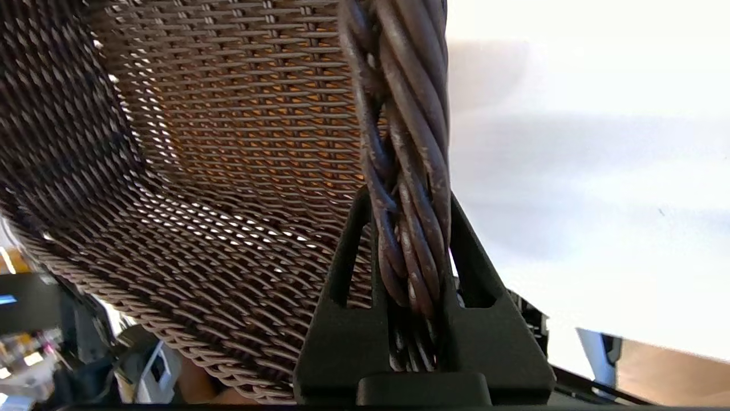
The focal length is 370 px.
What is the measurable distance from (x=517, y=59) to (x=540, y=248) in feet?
0.51

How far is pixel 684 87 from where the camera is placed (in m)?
0.23

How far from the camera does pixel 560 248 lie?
0.980 feet

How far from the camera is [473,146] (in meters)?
0.31

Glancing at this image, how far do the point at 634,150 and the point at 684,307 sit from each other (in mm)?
132

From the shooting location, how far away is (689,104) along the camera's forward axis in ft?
0.76

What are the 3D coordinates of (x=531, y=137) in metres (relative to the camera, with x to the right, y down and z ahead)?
(0.157, -0.063, 0.282)

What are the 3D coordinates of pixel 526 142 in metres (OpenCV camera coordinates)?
(0.155, -0.060, 0.285)

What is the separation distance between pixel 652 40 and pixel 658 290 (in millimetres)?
186

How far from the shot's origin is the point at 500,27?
268 millimetres

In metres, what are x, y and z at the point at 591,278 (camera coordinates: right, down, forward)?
(0.217, 0.050, 0.295)

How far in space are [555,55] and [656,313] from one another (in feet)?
0.72

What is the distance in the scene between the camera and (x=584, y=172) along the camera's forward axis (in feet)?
0.90

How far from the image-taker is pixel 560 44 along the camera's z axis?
254mm

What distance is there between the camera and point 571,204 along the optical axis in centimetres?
28.4

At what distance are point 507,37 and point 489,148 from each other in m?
0.09

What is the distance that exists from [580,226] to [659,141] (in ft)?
0.26

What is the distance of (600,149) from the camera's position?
263mm
